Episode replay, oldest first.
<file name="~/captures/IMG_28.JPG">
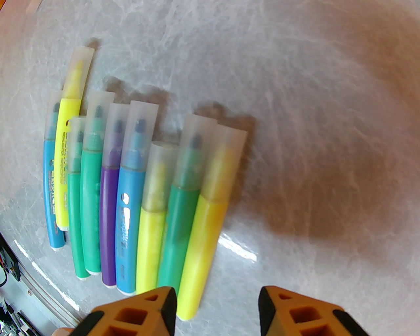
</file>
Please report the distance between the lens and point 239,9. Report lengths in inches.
3.5
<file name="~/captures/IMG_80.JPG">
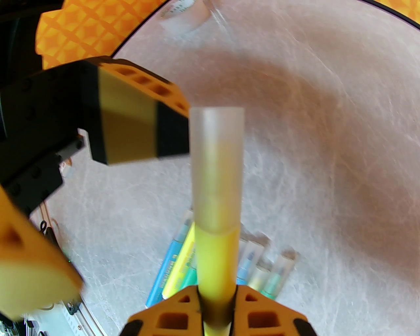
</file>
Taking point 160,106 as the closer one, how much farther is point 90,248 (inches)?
8.3
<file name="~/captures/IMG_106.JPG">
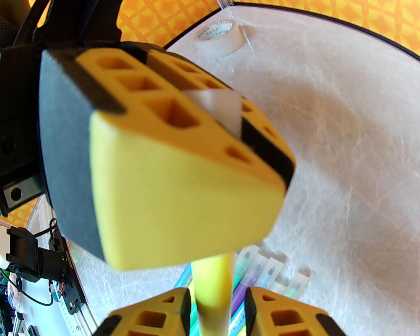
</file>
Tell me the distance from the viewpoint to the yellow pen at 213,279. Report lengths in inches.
2.9
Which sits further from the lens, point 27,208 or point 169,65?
point 27,208
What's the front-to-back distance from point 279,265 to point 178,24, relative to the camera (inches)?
11.9
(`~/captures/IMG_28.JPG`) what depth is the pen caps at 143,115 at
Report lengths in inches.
4.1
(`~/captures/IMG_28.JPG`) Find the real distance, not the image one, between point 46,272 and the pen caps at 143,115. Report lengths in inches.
9.1
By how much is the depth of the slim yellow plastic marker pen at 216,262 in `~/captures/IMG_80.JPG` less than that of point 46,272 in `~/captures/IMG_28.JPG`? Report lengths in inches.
4.6
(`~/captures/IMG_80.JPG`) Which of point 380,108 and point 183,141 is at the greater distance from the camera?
point 380,108
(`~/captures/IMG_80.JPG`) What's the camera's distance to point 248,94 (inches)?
9.4
